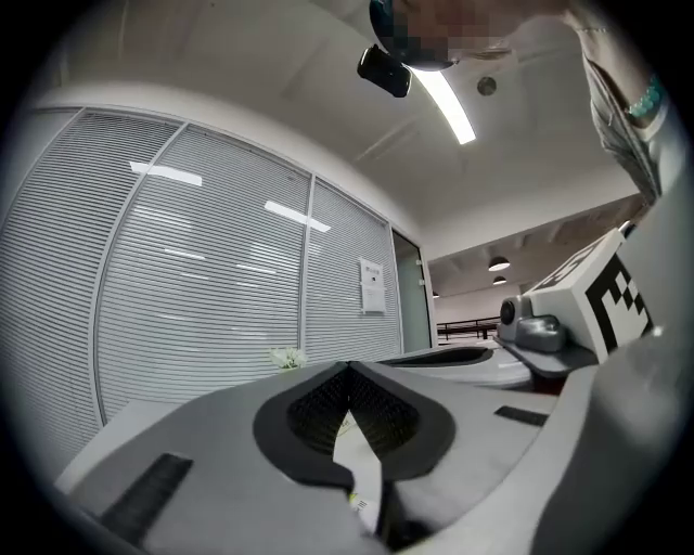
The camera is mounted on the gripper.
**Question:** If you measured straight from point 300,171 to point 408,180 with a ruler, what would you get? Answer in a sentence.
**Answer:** Measured point to point, point 300,171 and point 408,180 are 7.3 feet apart.

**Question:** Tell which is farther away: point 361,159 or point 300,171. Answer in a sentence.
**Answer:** Comparing point 300,171 and point 361,159, the more distant object is point 361,159.

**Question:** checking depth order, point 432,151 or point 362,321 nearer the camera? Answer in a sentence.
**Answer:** From the camera's viewpoint, the closer of point 432,151 and point 362,321 is point 362,321.

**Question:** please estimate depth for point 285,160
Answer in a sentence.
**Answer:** The camera sees point 285,160 at a depth of 3.7 feet.

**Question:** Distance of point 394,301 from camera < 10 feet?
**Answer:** Yes.

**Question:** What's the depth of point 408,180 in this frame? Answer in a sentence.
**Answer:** The depth of point 408,180 is 8.6 feet.

